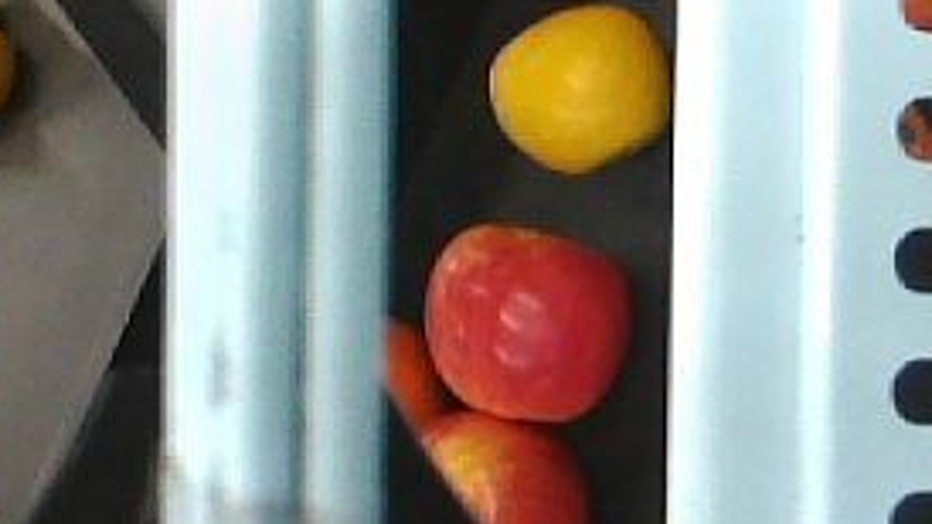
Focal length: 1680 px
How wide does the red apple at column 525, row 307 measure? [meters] Looks like 0.091 meters.
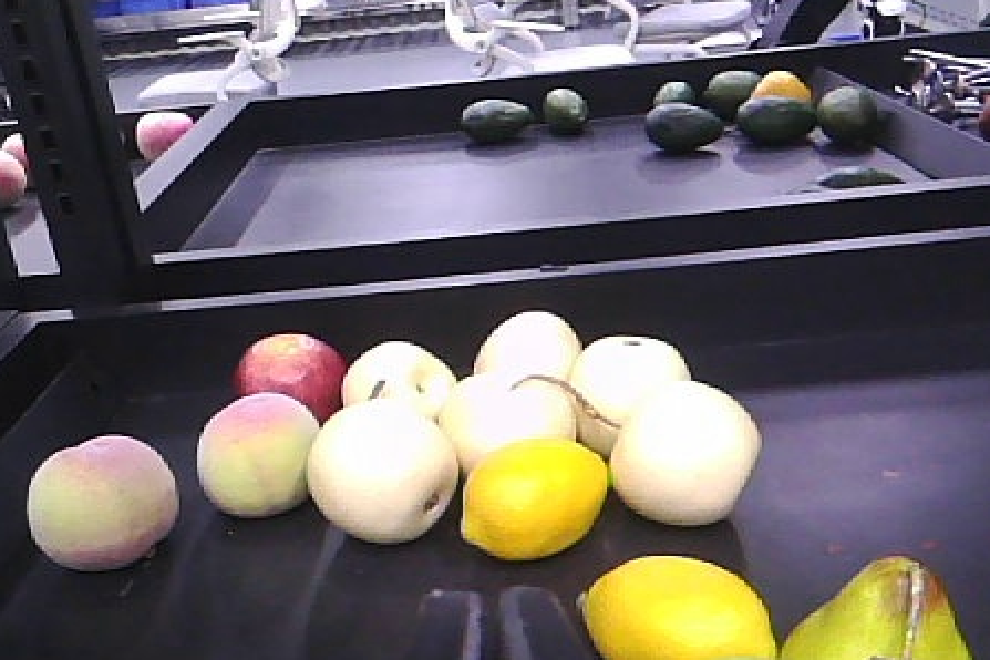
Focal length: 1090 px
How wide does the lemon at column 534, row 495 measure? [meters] Looks like 0.078 meters.
